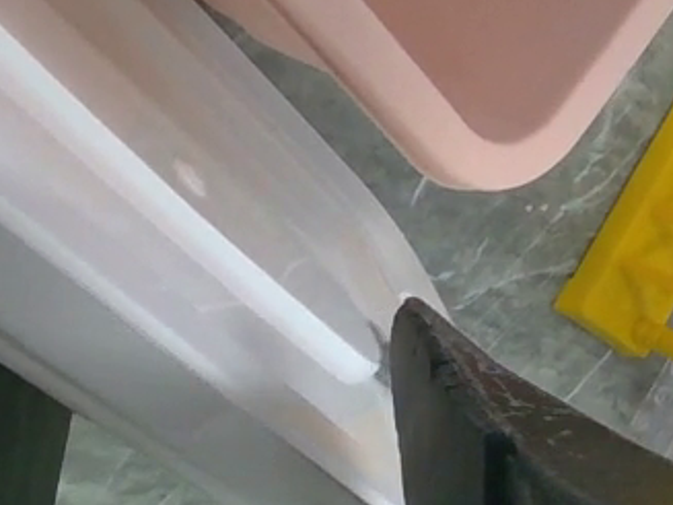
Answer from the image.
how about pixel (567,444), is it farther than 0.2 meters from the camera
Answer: No
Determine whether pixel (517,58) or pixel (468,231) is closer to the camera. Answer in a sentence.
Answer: I'd say pixel (517,58).
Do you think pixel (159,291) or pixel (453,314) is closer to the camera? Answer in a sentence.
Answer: I'd say pixel (159,291).
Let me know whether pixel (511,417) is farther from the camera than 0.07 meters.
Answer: Yes
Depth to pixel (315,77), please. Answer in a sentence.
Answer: The camera is 0.341 meters from pixel (315,77).
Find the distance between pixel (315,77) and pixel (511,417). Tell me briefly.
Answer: Best guess: 0.263 meters.
